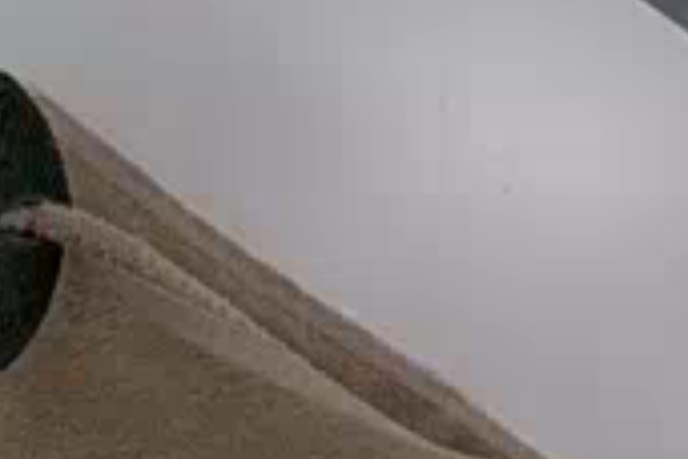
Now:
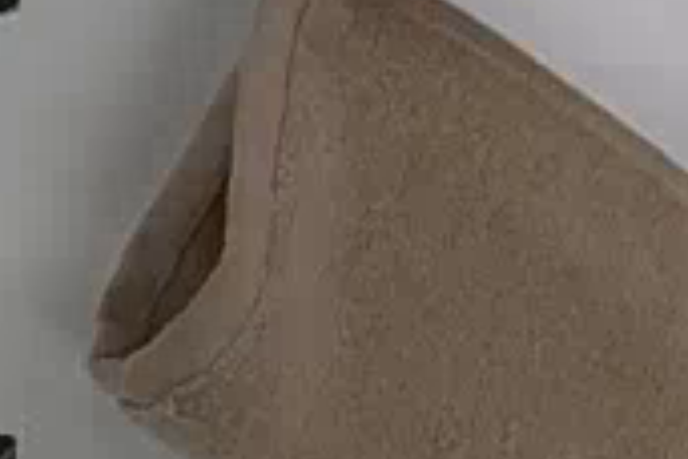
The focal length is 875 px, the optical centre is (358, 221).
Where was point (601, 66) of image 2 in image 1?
[276, 199]
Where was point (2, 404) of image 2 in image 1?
out of view
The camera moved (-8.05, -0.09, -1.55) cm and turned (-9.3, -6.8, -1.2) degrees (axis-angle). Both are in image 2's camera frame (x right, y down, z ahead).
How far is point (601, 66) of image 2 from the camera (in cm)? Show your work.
In image 1: (276, 199)
Lens distortion: small
With the camera's turn undone = (276, 199) rotated by (9.3, 6.8, 1.2) degrees = (382, 55)
Parallax in x = 382 − 601 = -219 px
Pixels from centre = 382 − 358 = 24 px
Depth = (focal length × move right − pixels from centre × move ahead) / parallax = (875 × (-8.05) − 24 × (-1.55)) / (-219) = (-7043.75 − (-37.2)) / (-219) = -7006.55 / (-219) = 32.0 cm
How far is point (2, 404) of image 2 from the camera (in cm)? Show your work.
In image 1: out of view, so can't triangulate
Estimated depth ≈ 23.5 cm
